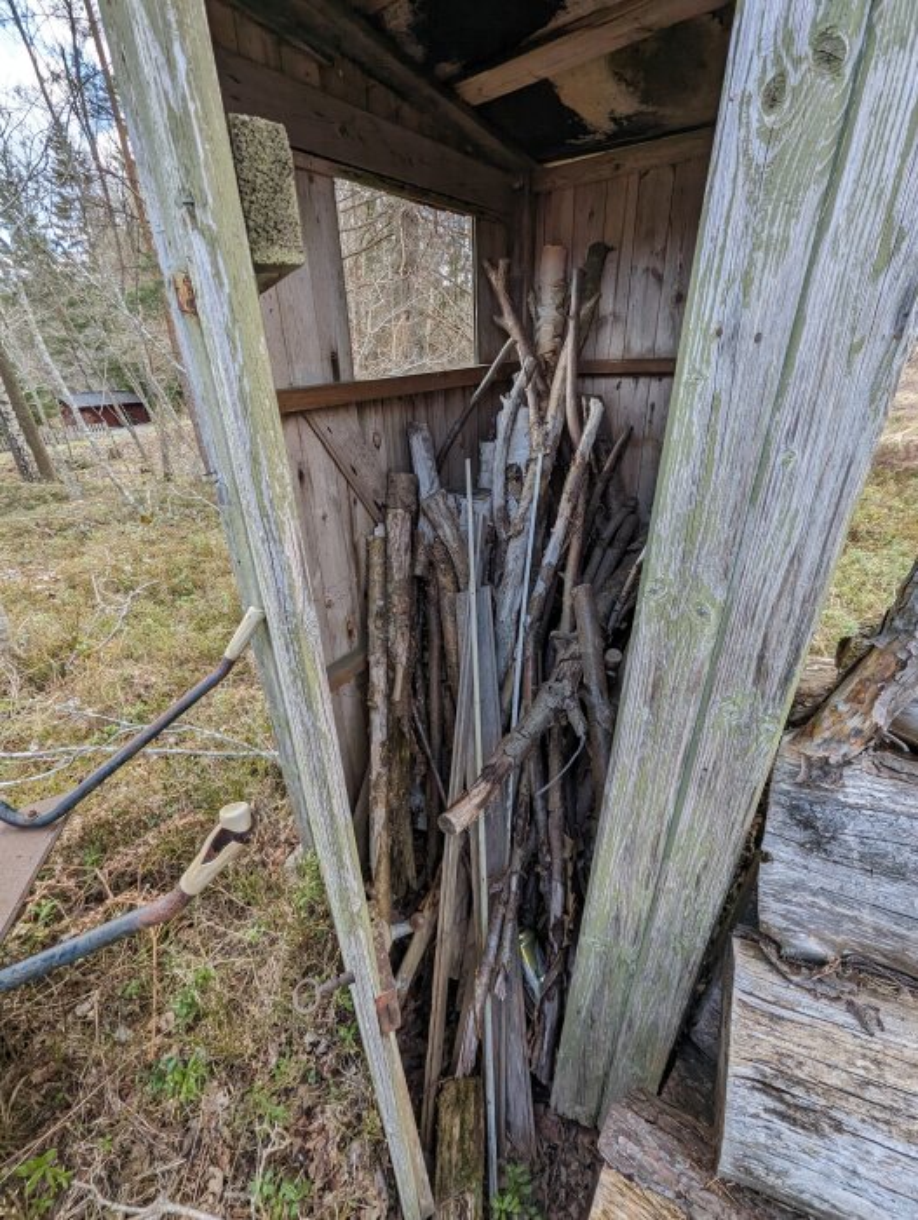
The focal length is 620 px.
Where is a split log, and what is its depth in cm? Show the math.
Position in the image: (399, 675)
Endpoints: (399, 476), (399, 894)
Size in pixels = 894 - 476 = 418 px
Real size ≈ 76.0 cm
Depth = focal length * real size / size in pixels = 620 * 76.0 / 418 = 112.7 cm
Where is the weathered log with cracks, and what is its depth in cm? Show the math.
Position in the image: (377, 727)
Endpoints: (377, 528), (384, 919)
Size in pixels = sqrt((384 - 377)^2 + (919 - 528)^2) = 391 px
Real size ≈ 70.3 cm
Depth = focal length * real size / size in pixels = 620 * 70.3 / 391 = 111.5 cm
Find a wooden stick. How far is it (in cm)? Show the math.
Position in the image: (481, 840)
Endpoints: (465, 459), (492, 1196)
Size in pixels = sqrt((492 - 465)^2 + (1196 - 459)^2) = 737 px
Real size ≈ 125.6 cm
Depth = focal length * real size / size in pixels = 620 * 125.6 / 737 = 105.7 cm
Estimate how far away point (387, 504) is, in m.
1.12
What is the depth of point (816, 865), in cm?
63.6
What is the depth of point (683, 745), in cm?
68.5
